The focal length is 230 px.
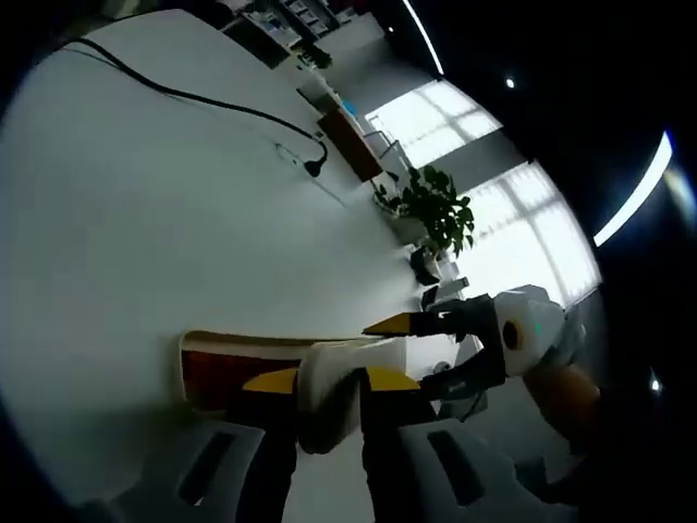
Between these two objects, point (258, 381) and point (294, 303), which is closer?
point (258, 381)

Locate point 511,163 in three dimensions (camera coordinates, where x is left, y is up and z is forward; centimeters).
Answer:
(-210.0, 123.1, 205.0)

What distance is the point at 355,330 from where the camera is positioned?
318 mm

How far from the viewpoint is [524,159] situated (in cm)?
194.6

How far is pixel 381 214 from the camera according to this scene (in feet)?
2.764

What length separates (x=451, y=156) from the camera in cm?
251.5

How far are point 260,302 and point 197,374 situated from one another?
95 mm

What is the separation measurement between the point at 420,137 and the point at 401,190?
278.6cm

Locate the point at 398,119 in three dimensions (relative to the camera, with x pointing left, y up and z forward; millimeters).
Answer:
(-961, 2423, 3221)

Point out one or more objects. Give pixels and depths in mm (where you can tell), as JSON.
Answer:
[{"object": "potted plant", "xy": [436, 207], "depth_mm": 863}, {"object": "cream case tray", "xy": [196, 343], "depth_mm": 119}, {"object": "lid", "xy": [343, 371]}]

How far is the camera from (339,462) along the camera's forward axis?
0.171m

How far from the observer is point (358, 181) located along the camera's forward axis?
784 mm

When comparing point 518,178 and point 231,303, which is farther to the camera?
point 518,178

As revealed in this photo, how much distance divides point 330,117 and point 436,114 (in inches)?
126.98

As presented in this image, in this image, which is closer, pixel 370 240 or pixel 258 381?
pixel 258 381

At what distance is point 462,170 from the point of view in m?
2.407

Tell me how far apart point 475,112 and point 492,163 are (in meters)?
1.122

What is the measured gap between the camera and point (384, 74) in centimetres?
360.9
